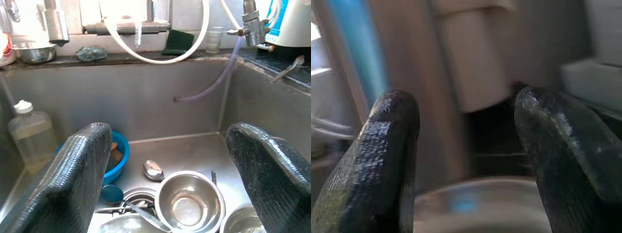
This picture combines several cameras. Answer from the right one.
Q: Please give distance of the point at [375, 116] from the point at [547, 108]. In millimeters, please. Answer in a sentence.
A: The real-world distance between the point at [375, 116] and the point at [547, 108] is approximately 41 mm.
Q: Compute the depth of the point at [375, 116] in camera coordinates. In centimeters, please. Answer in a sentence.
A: The camera is separated from the point at [375, 116] by 7.8 cm.
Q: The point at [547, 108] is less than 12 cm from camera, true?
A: Yes
